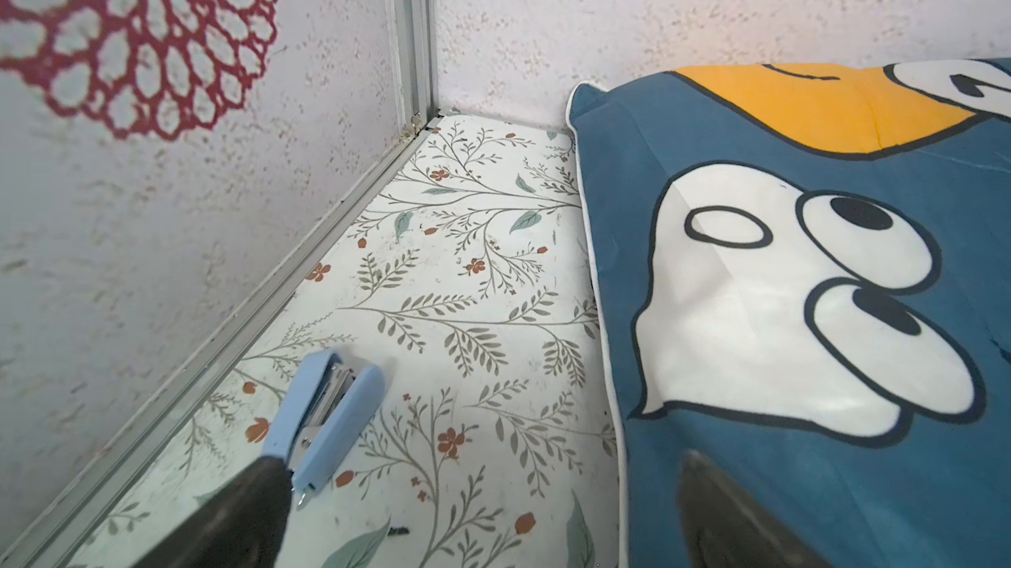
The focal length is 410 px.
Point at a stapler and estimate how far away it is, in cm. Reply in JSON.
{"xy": [334, 395], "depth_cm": 20.0}
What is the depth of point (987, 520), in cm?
11.0
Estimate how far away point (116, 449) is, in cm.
24.8
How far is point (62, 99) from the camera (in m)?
0.190
